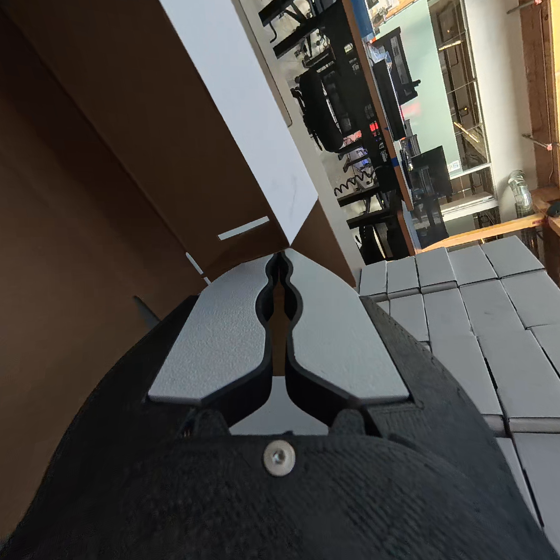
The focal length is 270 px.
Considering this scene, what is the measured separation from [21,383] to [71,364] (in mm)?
17

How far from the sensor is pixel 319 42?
4222mm

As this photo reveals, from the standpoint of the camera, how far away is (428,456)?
5.5cm

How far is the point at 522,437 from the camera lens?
27.0 centimetres

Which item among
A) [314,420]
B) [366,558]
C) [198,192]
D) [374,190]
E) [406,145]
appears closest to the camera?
[366,558]

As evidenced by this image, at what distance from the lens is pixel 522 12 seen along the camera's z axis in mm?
4699

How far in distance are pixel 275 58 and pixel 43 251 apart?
0.483m

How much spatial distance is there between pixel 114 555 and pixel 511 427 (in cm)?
35.5

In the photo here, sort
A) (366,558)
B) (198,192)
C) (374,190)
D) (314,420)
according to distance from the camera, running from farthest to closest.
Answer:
1. (374,190)
2. (314,420)
3. (198,192)
4. (366,558)

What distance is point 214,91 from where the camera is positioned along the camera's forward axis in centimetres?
10.1

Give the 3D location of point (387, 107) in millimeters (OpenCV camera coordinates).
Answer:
(596, -964, 1470)

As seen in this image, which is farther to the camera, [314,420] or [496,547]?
[314,420]

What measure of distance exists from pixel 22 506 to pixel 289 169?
0.554ft

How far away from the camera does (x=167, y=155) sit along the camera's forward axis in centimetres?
14.5

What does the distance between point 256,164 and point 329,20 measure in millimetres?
1657

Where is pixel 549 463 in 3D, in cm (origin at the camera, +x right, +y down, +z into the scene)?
(23.6, 15.9, 24.7)

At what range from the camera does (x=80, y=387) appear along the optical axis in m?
0.125

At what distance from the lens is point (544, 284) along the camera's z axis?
0.370 m

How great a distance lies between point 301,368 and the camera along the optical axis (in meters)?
0.072

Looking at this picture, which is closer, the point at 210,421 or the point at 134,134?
the point at 210,421

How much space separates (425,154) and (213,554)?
4704 millimetres

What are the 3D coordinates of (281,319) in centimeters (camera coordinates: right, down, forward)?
(0.1, 3.0, 21.3)

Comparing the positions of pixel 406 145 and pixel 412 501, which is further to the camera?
pixel 406 145
